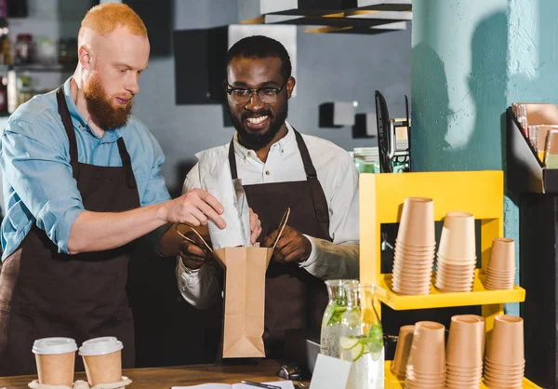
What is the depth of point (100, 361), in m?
1.732
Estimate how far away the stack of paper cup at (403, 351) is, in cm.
177.1
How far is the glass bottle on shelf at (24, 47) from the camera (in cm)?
482.8
